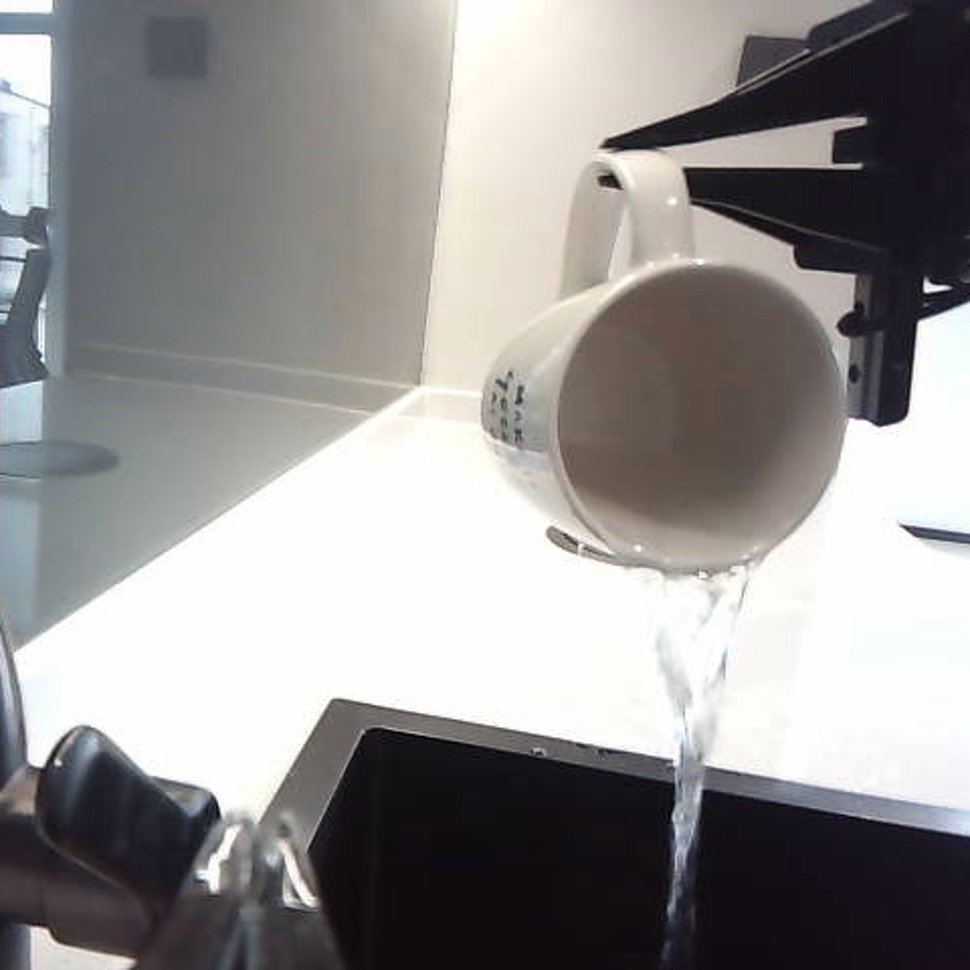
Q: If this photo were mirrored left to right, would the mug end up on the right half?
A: no
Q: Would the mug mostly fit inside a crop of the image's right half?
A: yes
